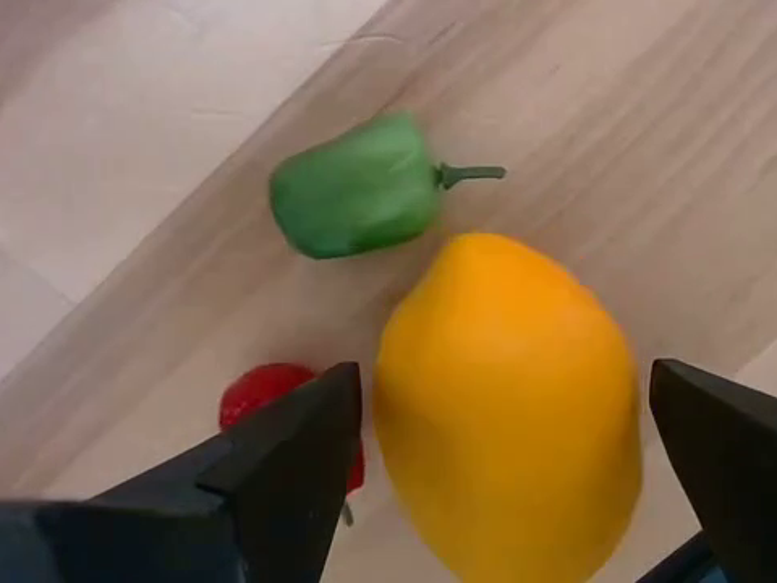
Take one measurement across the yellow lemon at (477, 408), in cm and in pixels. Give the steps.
True size ≈ 5.0 cm
Endpoints: (374, 408), (636, 408)
Size in the image = 636 - 374 = 262 px
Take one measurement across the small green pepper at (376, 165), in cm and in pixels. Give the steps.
True size ≈ 2.3 cm
Endpoints: (358, 126), (409, 238)
Size in the image = √((409 - 358)² + (238 - 126)²) = 123 px
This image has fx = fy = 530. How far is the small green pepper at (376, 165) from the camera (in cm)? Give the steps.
Distance = focal length · true size / size in the image = 530 · 2.3 / 123 = 9.9 cm
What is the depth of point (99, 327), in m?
0.12
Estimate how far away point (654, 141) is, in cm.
12.4
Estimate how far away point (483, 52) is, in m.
0.11
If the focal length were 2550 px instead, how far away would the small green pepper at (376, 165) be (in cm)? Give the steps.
Distance = focal length · true size / size in the image = 2550 · 2.3 / 123 = 47.7 cm
